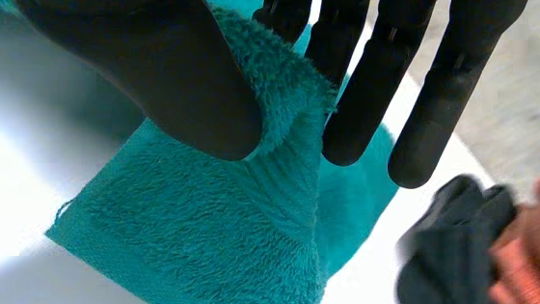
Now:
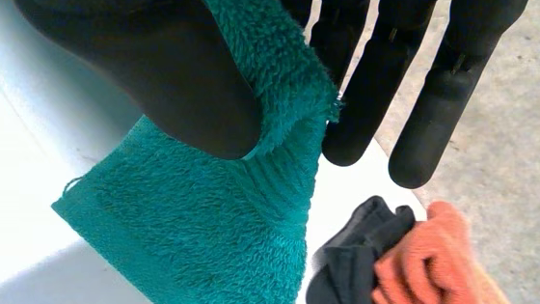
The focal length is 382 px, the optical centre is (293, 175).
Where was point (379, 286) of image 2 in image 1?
[502, 279]
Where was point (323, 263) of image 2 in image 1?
[412, 252]
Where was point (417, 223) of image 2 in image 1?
[519, 205]
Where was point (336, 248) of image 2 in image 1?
[436, 231]
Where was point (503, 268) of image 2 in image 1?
out of view
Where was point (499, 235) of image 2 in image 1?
out of view
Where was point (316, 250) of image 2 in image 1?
[400, 238]
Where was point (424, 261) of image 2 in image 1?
out of view
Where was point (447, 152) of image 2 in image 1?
[535, 129]
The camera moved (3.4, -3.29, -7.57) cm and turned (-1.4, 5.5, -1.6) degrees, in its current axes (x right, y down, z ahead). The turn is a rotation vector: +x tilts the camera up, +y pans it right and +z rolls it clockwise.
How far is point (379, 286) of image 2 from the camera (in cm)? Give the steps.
Match in image 1: (502, 279)
Lens distortion: small
Without the rotation = (502, 279) rotated by (1.4, -5.5, 1.6) degrees = (453, 270)
Parallax in x = 453 − 379 = 74 px
Pixels from centre = 453 − 293 = 160 px
Depth = (focal length × move right − pixels from centre × move ahead) ÷ parallax = (382 × 3.4 − 160 × (-7.57)) ÷ 74 = (1298.8 − (-1211.2)) ÷ 74 = 2510 ÷ 74 = 33.9 cm
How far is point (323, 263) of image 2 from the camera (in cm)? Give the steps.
Match in image 1: (412, 252)
Lens distortion: small
Without the rotation = (412, 252) rotated by (1.4, -5.5, 1.6) degrees = (370, 243)
Parallax in x = 370 − 323 = 47 px
Pixels from centre = 370 − 293 = 77 px
Depth = (focal length × move right − pixels from centre × move ahead) ÷ parallax = (382 × 3.4 − 77 × (-7.57)) ÷ 47 = (1298.8 − (-582.89)) ÷ 47 = 1881.69 ÷ 47 = 40.0 cm
